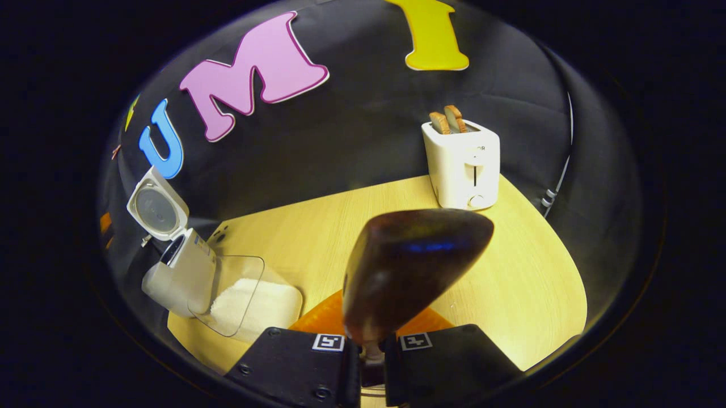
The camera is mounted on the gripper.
[request] which is deeper point (430, 139) or point (210, 182)
[A] point (210, 182)
[B] point (430, 139)
[reply] [A]
[request] Of point (481, 109) and point (450, 135), which is a longer way from the camera?
[A] point (450, 135)
[B] point (481, 109)
[reply] [B]
[request] What distance is there between point (450, 135) and point (210, 182)?
[A] 49.4in
[B] 89.4in
[C] 161.8in
[D] 27.3in
[reply] [D]
